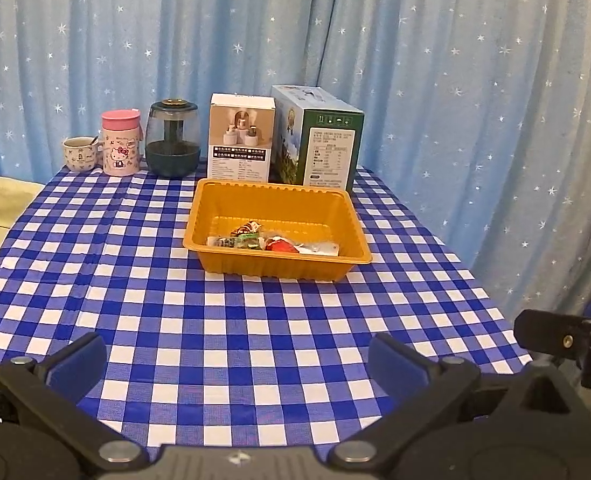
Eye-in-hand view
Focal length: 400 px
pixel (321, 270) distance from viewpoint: 0.60 meters
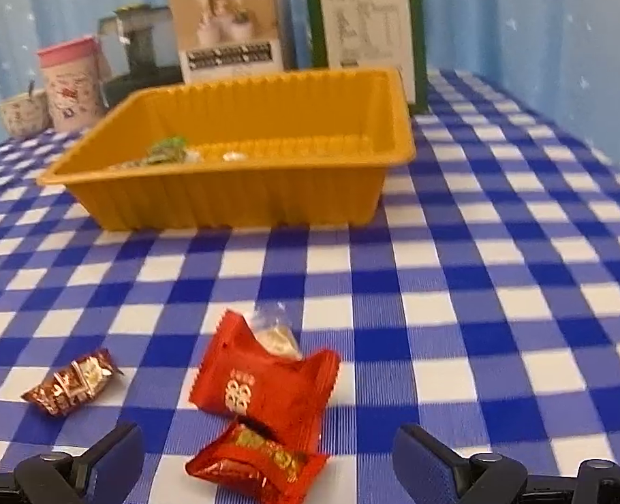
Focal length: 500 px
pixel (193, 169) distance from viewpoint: 0.32 meters
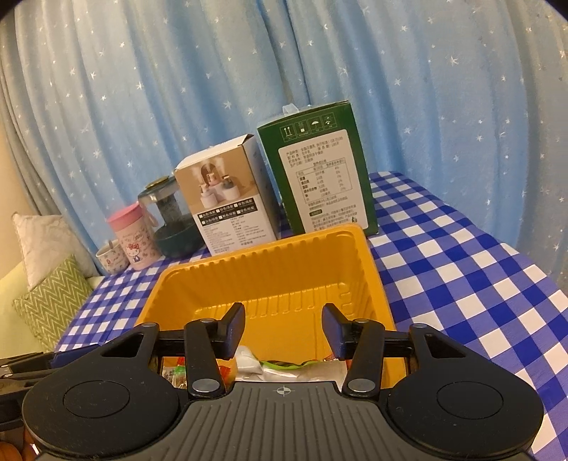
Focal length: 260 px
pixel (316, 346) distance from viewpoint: 0.26 meters
